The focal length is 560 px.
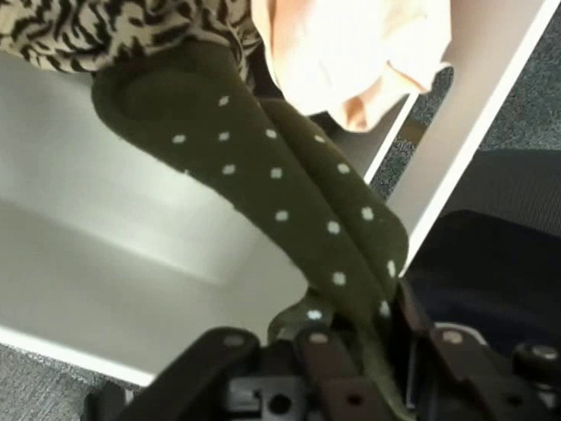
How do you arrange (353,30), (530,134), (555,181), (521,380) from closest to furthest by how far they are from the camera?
(521,380) < (353,30) < (555,181) < (530,134)

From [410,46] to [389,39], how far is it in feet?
0.034

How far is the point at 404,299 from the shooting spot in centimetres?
15.3

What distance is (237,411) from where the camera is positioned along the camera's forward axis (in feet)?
0.371

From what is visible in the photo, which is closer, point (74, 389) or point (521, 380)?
point (521, 380)

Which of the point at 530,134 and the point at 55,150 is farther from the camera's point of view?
the point at 530,134

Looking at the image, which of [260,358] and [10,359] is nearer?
[260,358]

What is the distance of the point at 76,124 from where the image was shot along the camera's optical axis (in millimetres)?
335

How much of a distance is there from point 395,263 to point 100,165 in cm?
23.8

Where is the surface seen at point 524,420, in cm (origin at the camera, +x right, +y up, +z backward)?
(4.1, -3.5, -9.2)

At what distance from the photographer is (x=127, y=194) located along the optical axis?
0.351m

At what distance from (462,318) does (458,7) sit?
22.0 cm

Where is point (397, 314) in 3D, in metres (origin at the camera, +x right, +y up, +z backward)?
(0.032, -0.028, -0.150)

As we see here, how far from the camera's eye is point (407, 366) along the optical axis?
142 millimetres

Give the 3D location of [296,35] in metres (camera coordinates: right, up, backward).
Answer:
(0.007, 0.076, -0.248)

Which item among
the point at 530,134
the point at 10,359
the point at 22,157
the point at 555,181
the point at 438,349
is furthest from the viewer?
the point at 530,134

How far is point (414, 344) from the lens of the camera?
0.138 m

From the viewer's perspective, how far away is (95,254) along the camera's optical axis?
329 millimetres

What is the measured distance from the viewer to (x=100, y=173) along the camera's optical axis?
0.344 metres

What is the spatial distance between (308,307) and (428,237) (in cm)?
35.4

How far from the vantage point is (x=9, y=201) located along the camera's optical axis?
333mm

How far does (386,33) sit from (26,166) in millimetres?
221

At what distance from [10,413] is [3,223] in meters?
0.905
